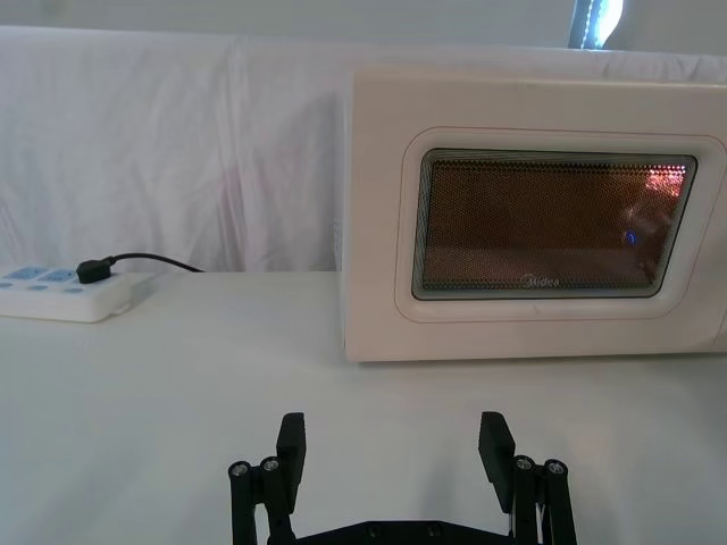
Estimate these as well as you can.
(1) Is the power strip at (63, 293) more distant from the camera than 40 inches? Answer in JSON.
Solution: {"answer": false}
(2) For this image, is the camera closer to the spot at pixel (674, 513) or not, when compared with the spot at pixel (293, 370)? Answer in JSON.
Solution: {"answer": true}
(3) How much distance separates the camera from the spot at pixel (354, 139)? [inches] A rough figure will do. Answer in JSON.
Solution: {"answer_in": 12}
(4) What's the z-distance of the spot at pixel (256, 429) from the camera? [inches] A rough figure will do. Answer in JSON.
Solution: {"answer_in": 13}
(5) From the camera's point of view, which is nearer: the spot at pixel (356, 103) or the spot at pixel (166, 248)? Answer in JSON.
Solution: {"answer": "spot at pixel (356, 103)"}
